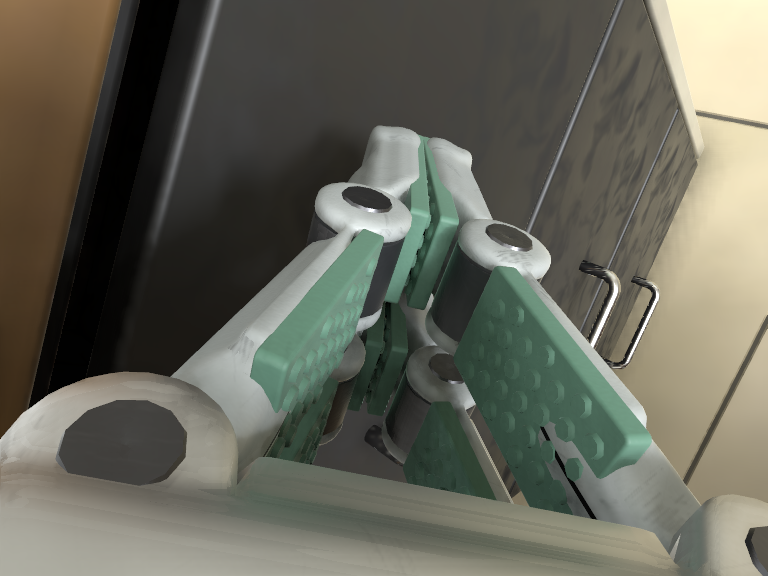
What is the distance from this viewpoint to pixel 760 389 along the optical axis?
626mm

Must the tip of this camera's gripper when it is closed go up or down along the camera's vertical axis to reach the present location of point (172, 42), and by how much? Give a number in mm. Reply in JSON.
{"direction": "up", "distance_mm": 47}

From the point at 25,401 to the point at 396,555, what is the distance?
0.311 ft

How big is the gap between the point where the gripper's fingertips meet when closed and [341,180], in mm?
46

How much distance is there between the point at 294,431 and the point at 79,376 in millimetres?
484

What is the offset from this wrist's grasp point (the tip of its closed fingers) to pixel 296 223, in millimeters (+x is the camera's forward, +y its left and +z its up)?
(28, 28, 11)

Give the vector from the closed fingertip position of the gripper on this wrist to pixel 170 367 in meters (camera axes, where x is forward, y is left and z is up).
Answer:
(0.012, 0.059, -0.030)

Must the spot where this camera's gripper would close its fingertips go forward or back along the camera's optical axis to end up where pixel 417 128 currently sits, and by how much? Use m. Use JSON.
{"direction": "forward", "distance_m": 0.055}

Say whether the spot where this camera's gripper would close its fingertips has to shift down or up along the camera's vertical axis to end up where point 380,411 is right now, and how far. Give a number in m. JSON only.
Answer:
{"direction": "down", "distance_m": 0.036}

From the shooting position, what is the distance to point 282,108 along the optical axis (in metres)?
0.137

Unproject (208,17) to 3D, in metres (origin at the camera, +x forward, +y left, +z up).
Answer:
(0.114, 0.038, 0.058)

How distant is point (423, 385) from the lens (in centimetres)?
9.9

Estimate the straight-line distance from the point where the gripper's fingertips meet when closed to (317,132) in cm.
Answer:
4.6

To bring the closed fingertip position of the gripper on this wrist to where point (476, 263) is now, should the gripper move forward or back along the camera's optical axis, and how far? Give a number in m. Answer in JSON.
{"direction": "back", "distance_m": 0.043}

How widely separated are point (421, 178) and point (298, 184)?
2.27 inches

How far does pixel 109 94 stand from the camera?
11.9 cm

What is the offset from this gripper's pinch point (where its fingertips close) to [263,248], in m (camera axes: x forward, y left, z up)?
(0.021, 0.037, 0.003)

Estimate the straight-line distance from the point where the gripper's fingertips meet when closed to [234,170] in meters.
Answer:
0.045

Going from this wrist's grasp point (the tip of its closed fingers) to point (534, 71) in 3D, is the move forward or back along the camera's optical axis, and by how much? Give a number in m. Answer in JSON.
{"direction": "forward", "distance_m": 0.104}

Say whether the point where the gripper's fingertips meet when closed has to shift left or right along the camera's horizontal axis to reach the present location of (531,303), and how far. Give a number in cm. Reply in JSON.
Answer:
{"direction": "right", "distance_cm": 1.8}
